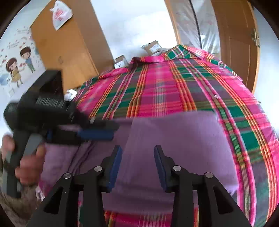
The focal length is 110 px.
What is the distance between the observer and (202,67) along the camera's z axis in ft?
1.141

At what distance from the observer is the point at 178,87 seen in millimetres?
282

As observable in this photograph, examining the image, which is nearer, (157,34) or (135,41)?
(157,34)

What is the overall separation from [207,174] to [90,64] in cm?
124.6

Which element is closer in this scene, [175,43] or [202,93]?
[202,93]

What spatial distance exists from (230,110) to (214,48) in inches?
75.11

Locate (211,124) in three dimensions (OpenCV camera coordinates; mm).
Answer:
(113, 7, 142)

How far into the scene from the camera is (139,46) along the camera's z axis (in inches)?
49.36

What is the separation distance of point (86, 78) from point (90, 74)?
2.97 inches

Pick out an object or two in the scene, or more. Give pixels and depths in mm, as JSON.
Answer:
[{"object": "purple garment", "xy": [174, 139], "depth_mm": 148}, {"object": "plaid sheet", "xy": [174, 90], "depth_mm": 273}]

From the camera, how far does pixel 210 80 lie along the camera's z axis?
268 millimetres

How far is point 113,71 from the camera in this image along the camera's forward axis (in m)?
0.588

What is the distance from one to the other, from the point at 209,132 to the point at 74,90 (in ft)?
4.082

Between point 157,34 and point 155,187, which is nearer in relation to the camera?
point 155,187

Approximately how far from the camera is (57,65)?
0.943 m

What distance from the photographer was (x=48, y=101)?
0.080m

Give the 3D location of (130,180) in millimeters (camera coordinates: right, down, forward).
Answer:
(-11, 79, 127)

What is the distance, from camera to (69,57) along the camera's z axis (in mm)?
885
